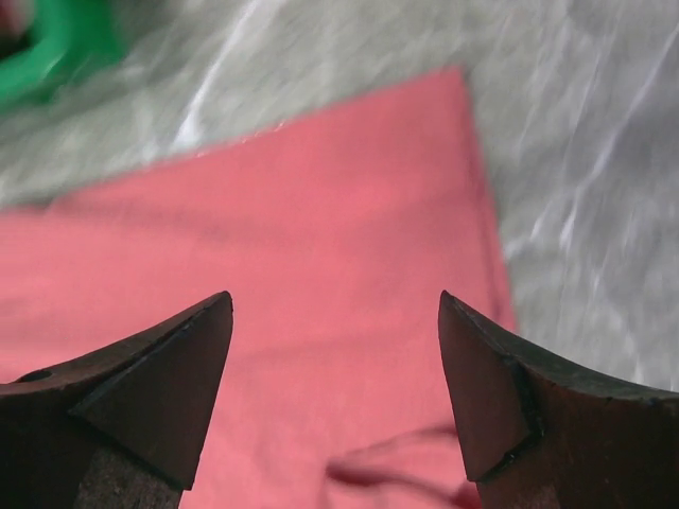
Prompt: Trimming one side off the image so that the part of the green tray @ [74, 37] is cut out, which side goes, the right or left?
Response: left

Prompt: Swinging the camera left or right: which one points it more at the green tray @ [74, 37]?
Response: left

